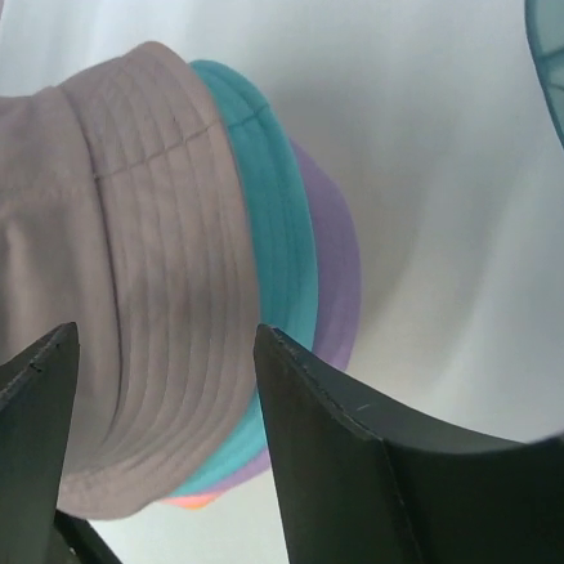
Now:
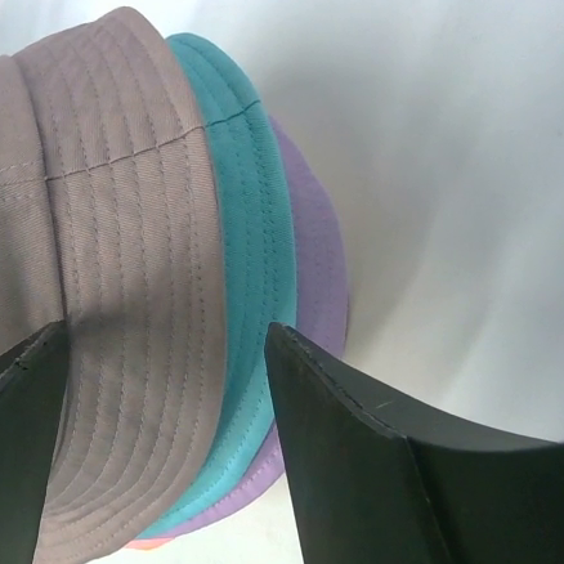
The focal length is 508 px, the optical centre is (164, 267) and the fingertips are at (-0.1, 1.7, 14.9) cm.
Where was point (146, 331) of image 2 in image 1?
[188, 299]
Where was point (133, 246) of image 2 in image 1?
[171, 224]
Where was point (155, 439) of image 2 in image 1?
[200, 395]
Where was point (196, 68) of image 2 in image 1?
[211, 85]
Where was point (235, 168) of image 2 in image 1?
[252, 159]
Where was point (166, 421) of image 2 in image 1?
[210, 379]
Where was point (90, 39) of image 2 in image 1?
[122, 68]
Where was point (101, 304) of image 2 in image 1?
[146, 276]
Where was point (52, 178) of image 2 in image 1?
[99, 177]
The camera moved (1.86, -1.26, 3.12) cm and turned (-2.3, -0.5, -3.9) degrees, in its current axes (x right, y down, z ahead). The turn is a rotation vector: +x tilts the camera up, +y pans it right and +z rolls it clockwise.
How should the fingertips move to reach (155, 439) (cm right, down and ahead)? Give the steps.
Match in image 1: (200, 395)
Lens distortion: small
Corrected for the turn = (200, 395) rotated by (2.3, 0.5, 3.9) degrees = (196, 376)
Parallax in y = 376 - 439 = -63 px
Pixels from centre = 376 - 267 = 109 px
Depth = (focal length * move down - pixels from centre * move ahead) / parallax = (508 * (-1.26) - 109 * 3.12) / (-63) = (-640.08 - 340.08) / (-63) = -980.16 / (-63) = 15.6 cm
Right of the camera = (x - centre x) * depth / focal length = (155 - 164) * 15.6 / 508 = -0.3 cm
Down from the camera = (y - centre y) * depth / focal length = (439 - 267) * 15.6 / 508 = 5.3 cm
Offset = (right, down, depth) - fingertips = (-0.3, 5.3, 15.6) - (-0.1, 1.7, 14.9) = (-0.2, 3.6, 0.7) cm
If I closed now, would that point be between the fingertips? no
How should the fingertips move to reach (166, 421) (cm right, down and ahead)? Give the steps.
Match in image 1: (210, 379)
Lens distortion: small
Corrected for the turn = (210, 379) rotated by (2.3, 0.5, 3.9) degrees = (207, 361)
Parallax in y = 361 - 421 = -60 px
Pixels from centre = 361 - 267 = 94 px
Depth = (focal length * move down - pixels from centre * move ahead) / parallax = (508 * (-1.26) - 94 * 3.12) / (-60) = (-640.08 - 293.28) / (-60) = -933.36 / (-60) = 15.6 cm
Right of the camera = (x - centre x) * depth / focal length = (166 - 164) * 15.6 / 508 = 0.1 cm
Down from the camera = (y - centre y) * depth / focal length = (421 - 267) * 15.6 / 508 = 4.7 cm
Offset = (right, down, depth) - fingertips = (0.1, 4.7, 15.6) - (-0.1, 1.7, 14.9) = (0.2, 3.0, 0.7) cm
If I closed now, would that point be between the fingertips? no
